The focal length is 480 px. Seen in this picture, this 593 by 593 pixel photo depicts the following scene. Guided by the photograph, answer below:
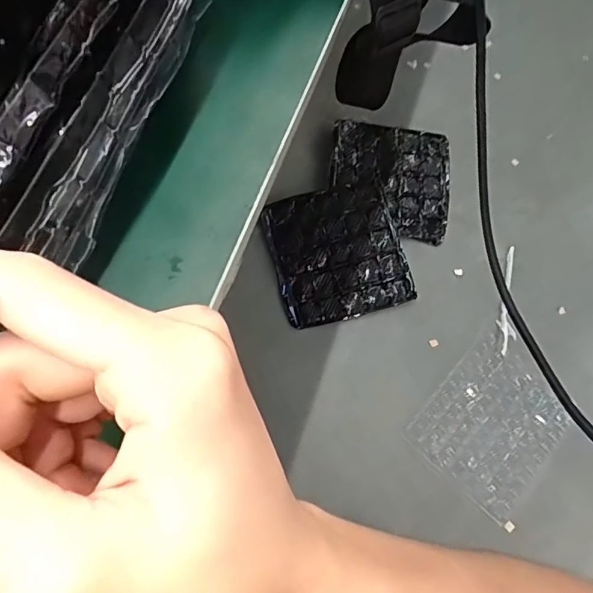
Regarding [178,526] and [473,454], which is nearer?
[178,526]

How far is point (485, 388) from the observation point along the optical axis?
968 mm

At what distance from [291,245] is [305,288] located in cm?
9.9

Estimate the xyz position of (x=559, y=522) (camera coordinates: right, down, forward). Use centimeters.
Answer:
(48.8, 42.1, 89.3)

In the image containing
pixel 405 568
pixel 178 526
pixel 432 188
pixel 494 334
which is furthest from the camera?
pixel 432 188

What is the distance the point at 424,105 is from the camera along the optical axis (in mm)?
1219

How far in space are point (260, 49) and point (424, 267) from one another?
838mm

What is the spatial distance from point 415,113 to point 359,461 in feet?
2.870

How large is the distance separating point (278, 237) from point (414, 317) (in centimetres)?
33.7

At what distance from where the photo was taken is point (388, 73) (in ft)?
1.172

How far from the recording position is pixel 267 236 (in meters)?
1.031

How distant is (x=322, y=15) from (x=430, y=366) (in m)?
0.811

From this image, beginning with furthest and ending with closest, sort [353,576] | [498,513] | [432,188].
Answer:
[432,188]
[498,513]
[353,576]

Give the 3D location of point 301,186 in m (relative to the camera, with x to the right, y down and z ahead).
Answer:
(0.010, -0.246, 1.071)

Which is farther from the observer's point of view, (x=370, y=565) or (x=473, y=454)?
(x=473, y=454)

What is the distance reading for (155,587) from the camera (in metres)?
0.113

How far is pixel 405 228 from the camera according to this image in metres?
1.070

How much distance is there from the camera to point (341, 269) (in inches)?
40.53

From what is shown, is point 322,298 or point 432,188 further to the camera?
point 432,188

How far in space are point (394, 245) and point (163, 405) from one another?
974mm

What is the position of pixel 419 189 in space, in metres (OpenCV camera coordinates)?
(0.287, -0.251, 1.120)

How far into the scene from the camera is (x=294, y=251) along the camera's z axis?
1.030 metres

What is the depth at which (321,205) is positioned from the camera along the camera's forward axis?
1.060 m
